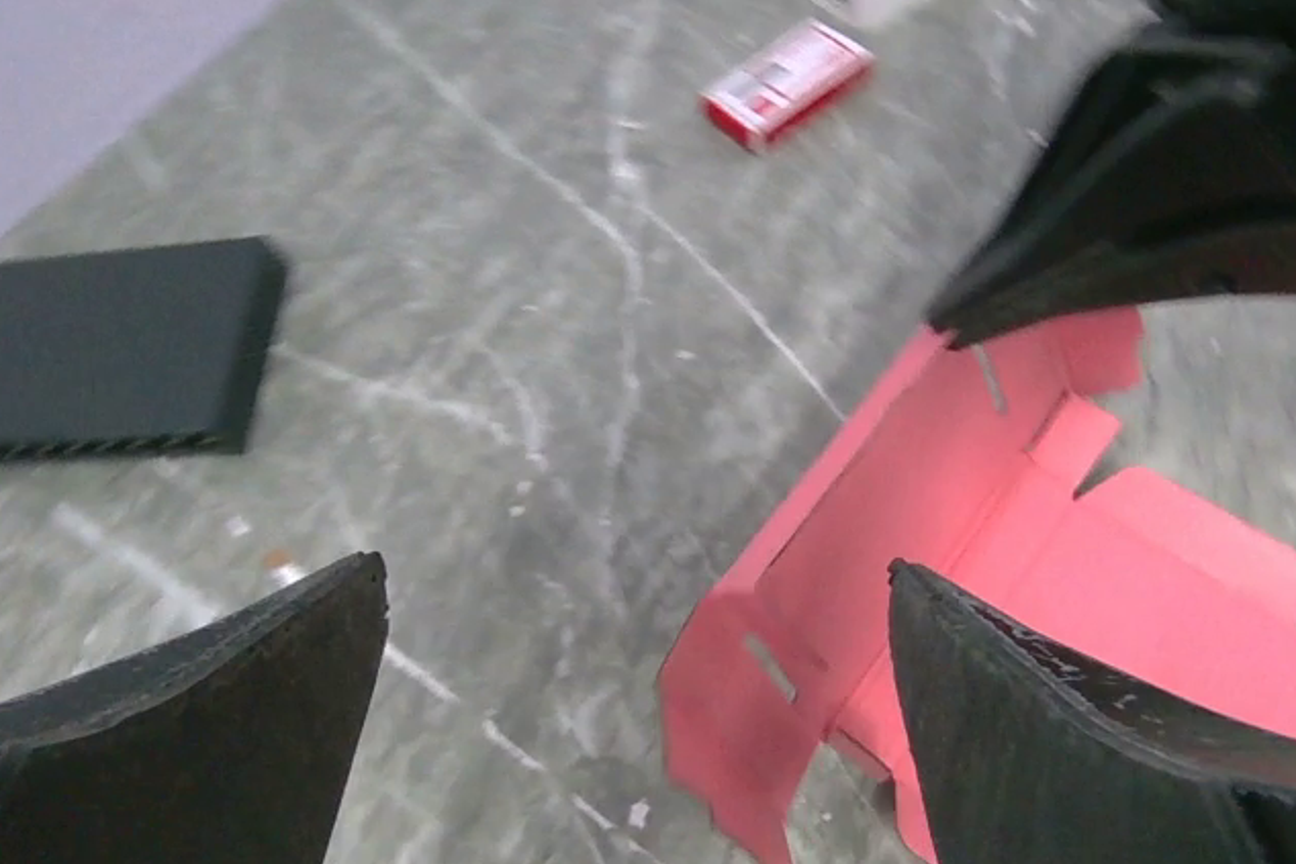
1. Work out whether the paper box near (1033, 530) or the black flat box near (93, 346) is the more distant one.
The black flat box
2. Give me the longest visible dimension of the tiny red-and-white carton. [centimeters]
7.6 cm
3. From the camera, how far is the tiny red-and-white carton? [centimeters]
40.8 cm
